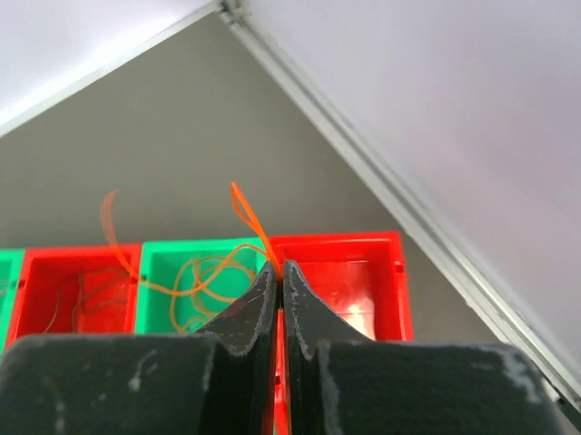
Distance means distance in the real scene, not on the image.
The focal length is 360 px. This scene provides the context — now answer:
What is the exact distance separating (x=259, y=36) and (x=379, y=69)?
25.4 centimetres

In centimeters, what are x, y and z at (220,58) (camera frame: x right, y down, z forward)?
(-10.0, -23.2, 50.6)

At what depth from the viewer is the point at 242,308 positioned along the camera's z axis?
0.093 meters

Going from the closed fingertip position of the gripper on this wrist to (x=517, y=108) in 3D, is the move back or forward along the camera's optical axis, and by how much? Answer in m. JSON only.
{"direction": "forward", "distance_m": 0.093}

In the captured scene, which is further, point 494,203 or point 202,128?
point 202,128

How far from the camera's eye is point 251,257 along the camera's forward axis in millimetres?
352

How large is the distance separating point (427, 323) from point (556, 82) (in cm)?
25.2

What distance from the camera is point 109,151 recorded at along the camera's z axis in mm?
470

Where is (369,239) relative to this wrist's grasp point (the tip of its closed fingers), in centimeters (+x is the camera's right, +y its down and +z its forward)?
(7.5, -0.3, 17.3)

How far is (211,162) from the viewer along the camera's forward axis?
17.80 inches

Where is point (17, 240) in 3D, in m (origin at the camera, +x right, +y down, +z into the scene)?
(-0.341, 0.025, 0.439)

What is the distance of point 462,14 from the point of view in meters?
0.235

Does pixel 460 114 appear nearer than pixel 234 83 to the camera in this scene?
Yes

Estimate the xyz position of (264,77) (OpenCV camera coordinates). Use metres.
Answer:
(-0.036, -0.198, 0.489)

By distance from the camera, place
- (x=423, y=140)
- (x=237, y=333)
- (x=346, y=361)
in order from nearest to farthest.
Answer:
1. (x=346, y=361)
2. (x=237, y=333)
3. (x=423, y=140)

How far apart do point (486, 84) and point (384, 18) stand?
0.109 meters

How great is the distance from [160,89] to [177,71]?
37 mm

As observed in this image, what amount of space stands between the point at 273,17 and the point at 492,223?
386mm

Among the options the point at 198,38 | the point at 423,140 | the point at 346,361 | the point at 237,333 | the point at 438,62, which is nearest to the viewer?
the point at 346,361

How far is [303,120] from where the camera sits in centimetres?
46.1

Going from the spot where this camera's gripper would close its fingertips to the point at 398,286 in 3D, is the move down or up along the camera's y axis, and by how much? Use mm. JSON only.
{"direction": "down", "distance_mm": 38}

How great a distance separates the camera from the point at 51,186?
46.0 centimetres

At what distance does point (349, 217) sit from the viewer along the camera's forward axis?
414 mm

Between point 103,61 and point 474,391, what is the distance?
619mm

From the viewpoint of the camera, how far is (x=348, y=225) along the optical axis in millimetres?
411

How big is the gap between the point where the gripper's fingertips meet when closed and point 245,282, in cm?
25.4

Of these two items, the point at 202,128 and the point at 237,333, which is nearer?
the point at 237,333
